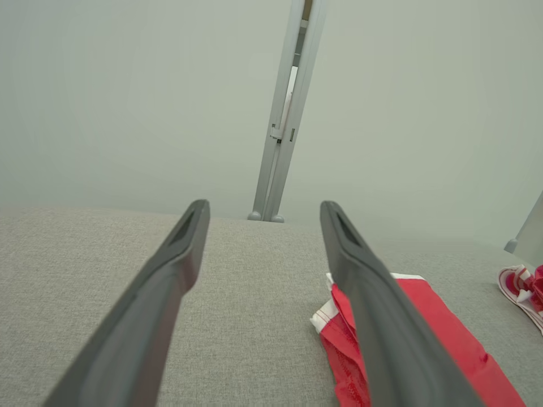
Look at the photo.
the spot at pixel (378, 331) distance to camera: 6.6 cm
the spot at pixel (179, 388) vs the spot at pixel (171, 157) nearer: the spot at pixel (179, 388)
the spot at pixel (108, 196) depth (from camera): 73.1 cm
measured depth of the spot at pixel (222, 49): 63.5 cm
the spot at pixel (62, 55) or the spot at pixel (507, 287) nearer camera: the spot at pixel (507, 287)
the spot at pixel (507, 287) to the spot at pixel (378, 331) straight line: 52.8 cm
